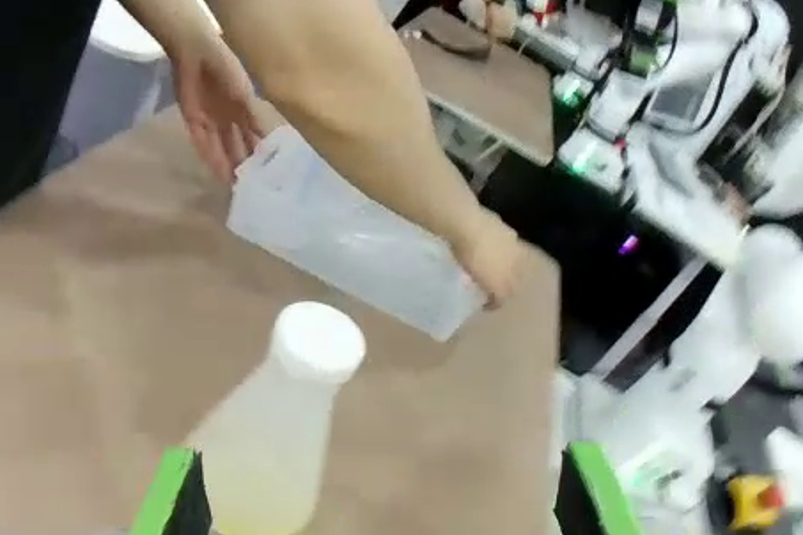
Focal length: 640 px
Q: If someone viewed this photo upside down, would the flask look lower than the cap at (319, 342) to them?
A: no
Q: Suppose the picture is drawn on a screen starting at its bottom row. Which shows up first, the flask or the cap at (319, 342)?
A: the flask
